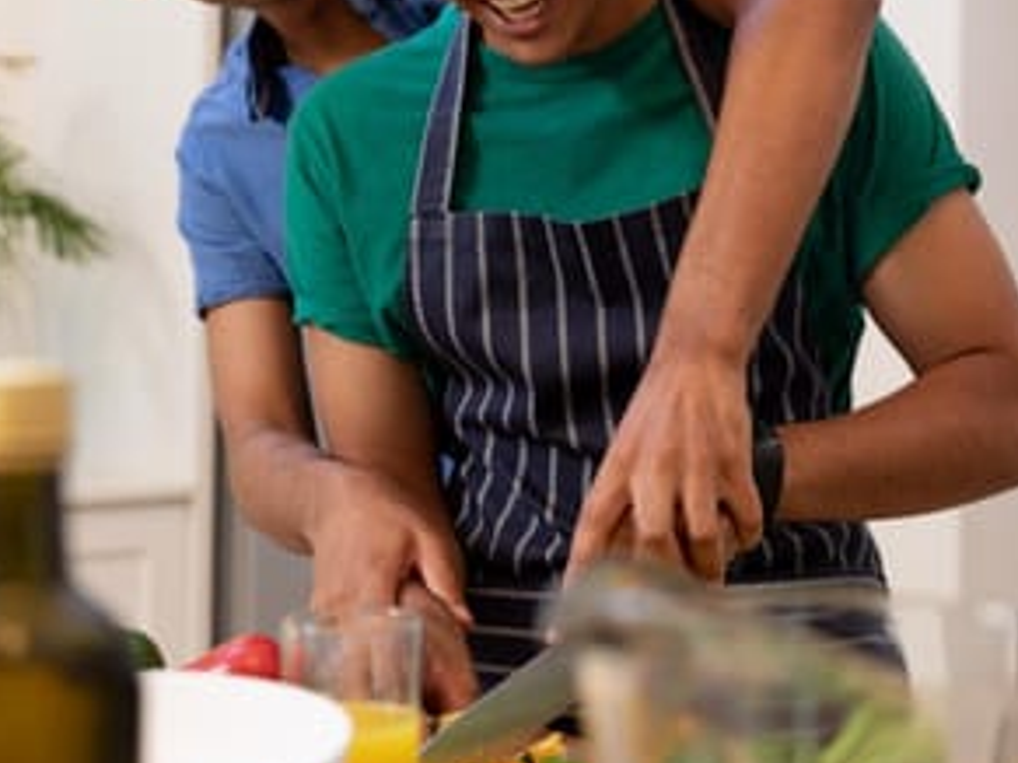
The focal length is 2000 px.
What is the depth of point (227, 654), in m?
1.083
